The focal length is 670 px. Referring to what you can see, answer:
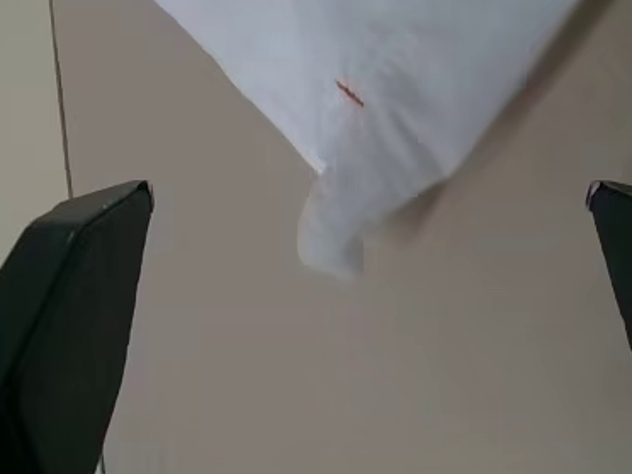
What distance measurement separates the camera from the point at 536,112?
0.416 feet

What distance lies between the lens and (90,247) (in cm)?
7.6

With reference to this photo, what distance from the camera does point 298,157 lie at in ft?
0.591

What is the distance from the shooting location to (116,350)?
86 mm

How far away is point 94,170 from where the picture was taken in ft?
0.936

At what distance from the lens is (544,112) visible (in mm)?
126

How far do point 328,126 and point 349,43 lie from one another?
0.071 feet

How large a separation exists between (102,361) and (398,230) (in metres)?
0.091

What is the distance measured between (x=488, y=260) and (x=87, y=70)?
19.6 centimetres

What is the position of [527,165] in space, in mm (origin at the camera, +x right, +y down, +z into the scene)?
(41, -14, 130)

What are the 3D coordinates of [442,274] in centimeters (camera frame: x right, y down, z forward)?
(2.8, 0.8, 15.2)

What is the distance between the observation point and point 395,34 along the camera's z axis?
5.56 inches

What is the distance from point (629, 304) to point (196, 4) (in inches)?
6.05

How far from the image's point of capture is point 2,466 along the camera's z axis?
64 mm

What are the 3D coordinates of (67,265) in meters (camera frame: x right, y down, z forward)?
(-0.026, 0.003, 0.070)

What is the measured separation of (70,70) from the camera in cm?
28.0
